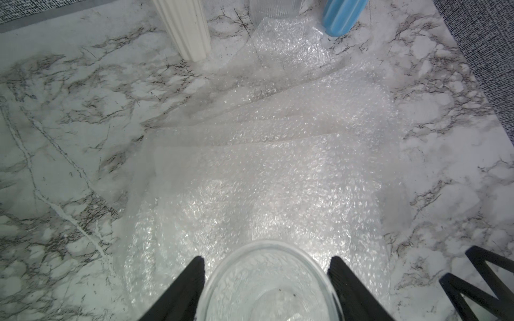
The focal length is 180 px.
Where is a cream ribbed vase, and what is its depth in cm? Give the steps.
Position in the image: (182, 16)
Endpoints: (167, 32), (206, 23)
Span in the image = √((206 − 167)² + (32 − 23)²) = 40 px
True span ≈ 5.3 cm
Depth = focal length × true span ÷ span in the image = 180 × 5.3 ÷ 40 = 23.9 cm
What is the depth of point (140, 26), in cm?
28.8
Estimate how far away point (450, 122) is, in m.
0.324
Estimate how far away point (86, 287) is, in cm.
23.5
